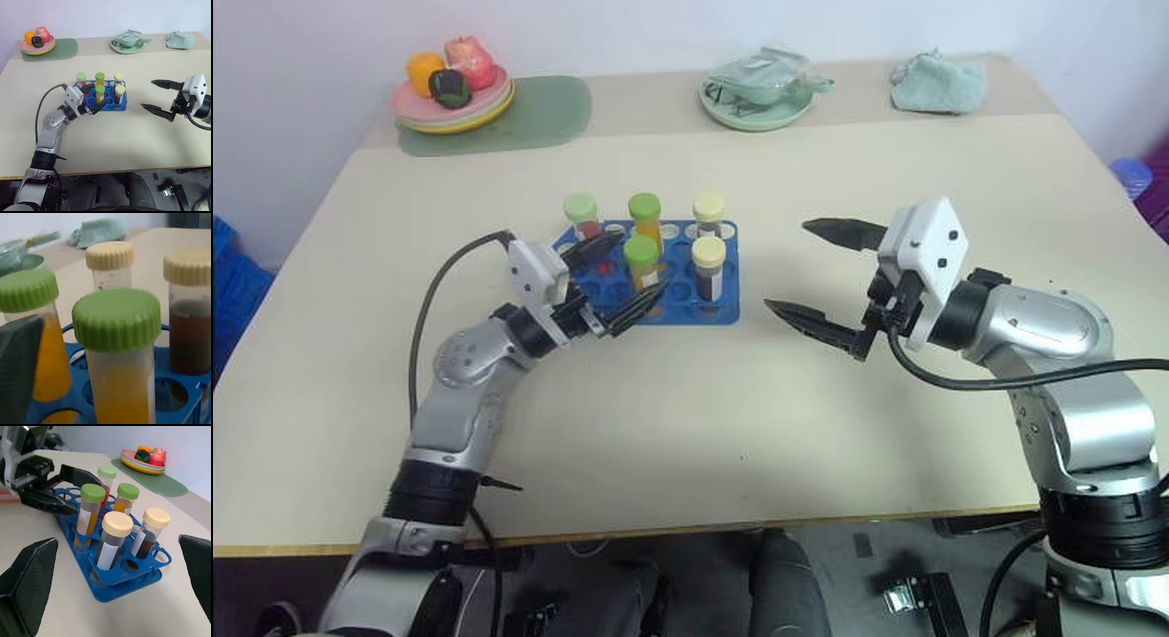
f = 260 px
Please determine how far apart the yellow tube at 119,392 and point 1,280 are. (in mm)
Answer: 84 millimeters
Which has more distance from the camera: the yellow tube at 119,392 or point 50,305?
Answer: Point 50,305
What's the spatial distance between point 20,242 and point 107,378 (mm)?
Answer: 468 millimeters
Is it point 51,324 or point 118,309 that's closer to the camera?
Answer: Point 118,309
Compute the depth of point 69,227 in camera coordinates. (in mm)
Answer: 796 millimeters
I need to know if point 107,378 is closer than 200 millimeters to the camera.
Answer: Yes
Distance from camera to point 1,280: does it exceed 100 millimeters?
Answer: Yes
